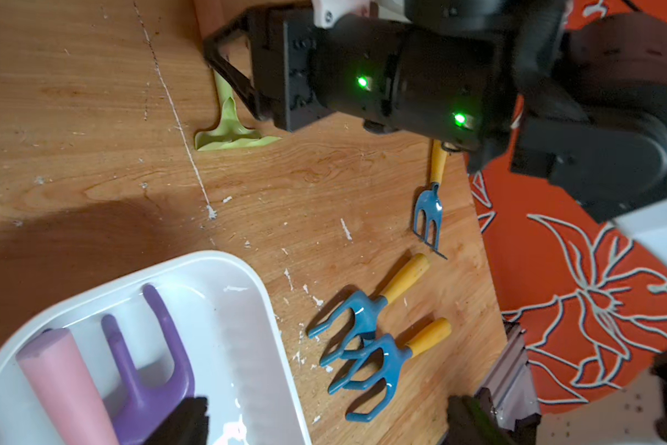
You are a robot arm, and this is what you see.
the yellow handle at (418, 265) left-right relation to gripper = right
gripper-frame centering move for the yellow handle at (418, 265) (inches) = 5.1 to the right and 8.1 down
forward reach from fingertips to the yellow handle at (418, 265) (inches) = 13.7
